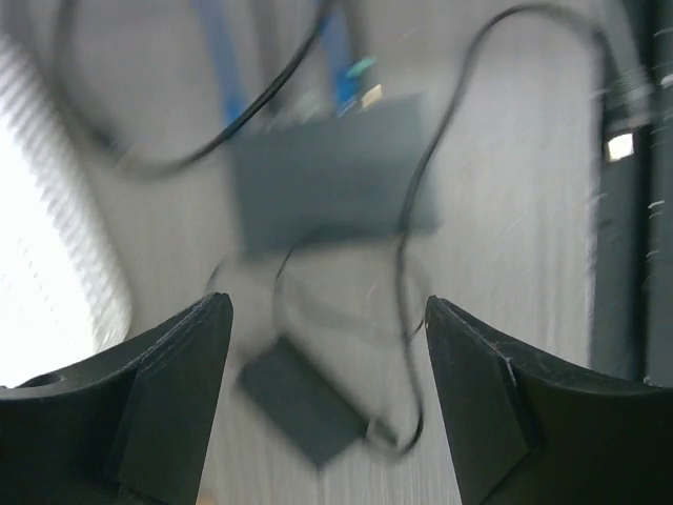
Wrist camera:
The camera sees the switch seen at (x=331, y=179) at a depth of 31.6 centimeters.
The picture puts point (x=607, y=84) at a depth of 30.3 centimeters.
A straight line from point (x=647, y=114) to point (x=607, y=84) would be 3.6 centimeters long.
